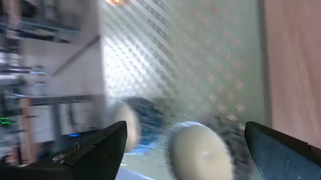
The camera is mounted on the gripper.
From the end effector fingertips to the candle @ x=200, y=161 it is 26 mm.
